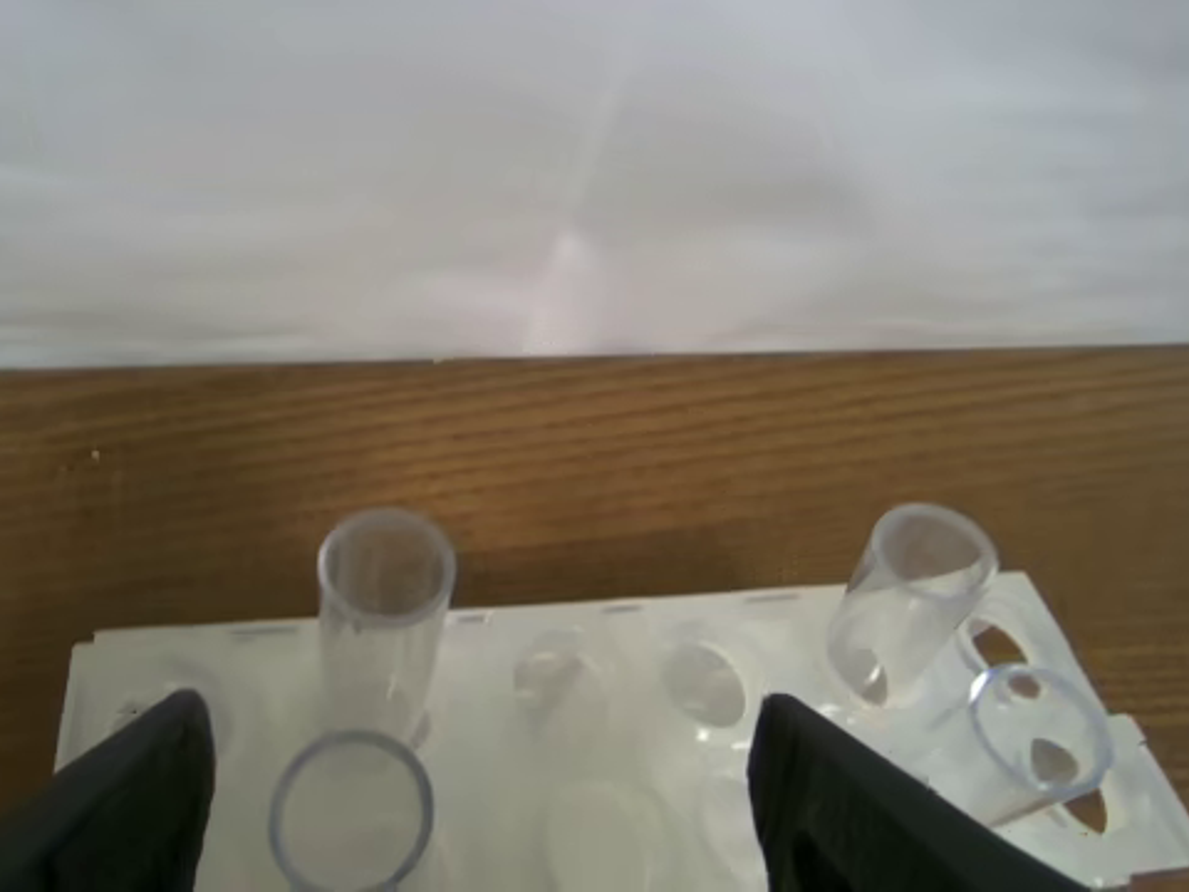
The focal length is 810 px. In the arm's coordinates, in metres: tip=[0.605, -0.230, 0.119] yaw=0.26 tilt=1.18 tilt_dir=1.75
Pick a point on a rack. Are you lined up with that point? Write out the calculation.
Rack: at (491, 650)
Going straight down, the gripper lands at: (443, 819)
Error right in the image ≈ 0.006 m
Error up in the image ≈ 0.026 m
Image right, in the arm's axes = (cos(yaw), sin(yaw)) = (cos(0.26), sin(0.26)) = (0.966, 0.257)
Image up, in the arm's axes = (-sin(yaw), cos(yaw)) = (-0.257, 0.966)
Move = error right × image right + error up × image up = 0.006 × (0.966, 0.257) + 0.026 × (-0.257, 0.966) = (-0.001, 0.027) m
Goal = tip + move = (0.605, -0.230) + (-0.001, 0.027) = (0.604, -0.203) m
Distance to move = √((-0.001)² + 0.027²) = 0.027 m
Lined up (within 0.02 m)? 0.027 ≥ 0.02, so no
